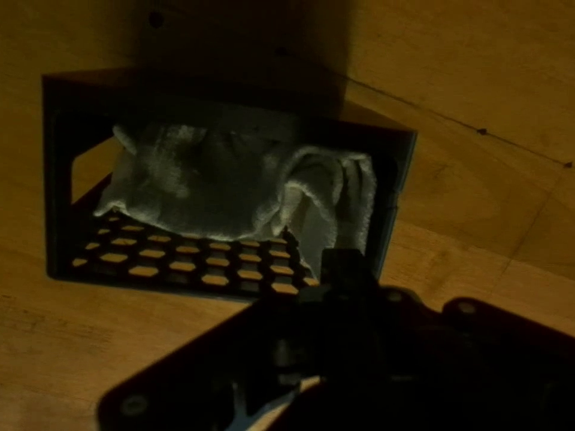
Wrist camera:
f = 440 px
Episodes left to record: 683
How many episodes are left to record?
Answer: 683 episodes
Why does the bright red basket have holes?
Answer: The basket is black, not bright red, though it does have holes.
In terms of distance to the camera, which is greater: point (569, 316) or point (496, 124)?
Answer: point (569, 316)
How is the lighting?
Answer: Dim, with dark shadows
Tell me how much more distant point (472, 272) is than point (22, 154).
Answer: about 5.3 cm
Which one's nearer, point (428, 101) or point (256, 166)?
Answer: point (256, 166)
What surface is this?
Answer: A wooden surface
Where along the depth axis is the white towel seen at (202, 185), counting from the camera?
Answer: about 21.0 cm
